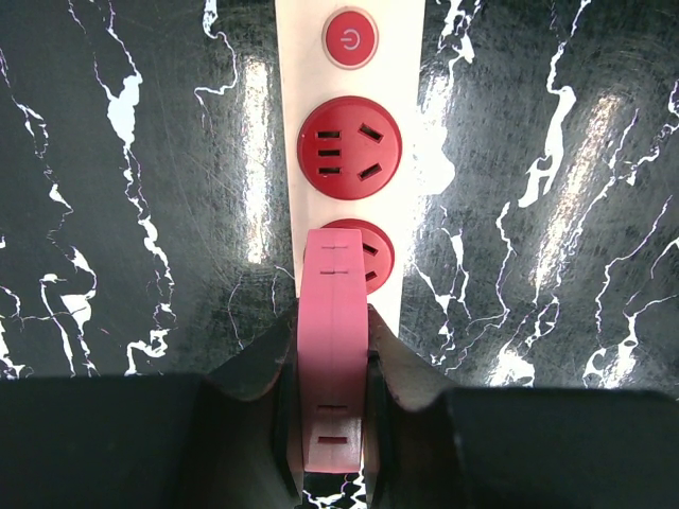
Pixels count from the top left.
Prompt: Which is farther from the spot the photo was taken from, point column 14, row 121 or point column 587, row 350?
1. point column 587, row 350
2. point column 14, row 121
Response: 1

Prompt: How far into the scene is point column 466, row 373, counting from the camera?
1. 24.3 centimetres
2. 41.8 centimetres
Response: 1

Prompt: Point column 477, row 206 nearer to the lens than point column 320, row 118?
1. No
2. Yes
Response: 1

Prompt: Point column 542, row 126: more than 33 centimetres from the lens or not?
1. Yes
2. No
Response: 2

Prompt: Say the depth of point column 122, row 47.
1. 8.6 centimetres
2. 15.3 centimetres
3. 4.8 centimetres
4. 27.2 centimetres
Response: 2

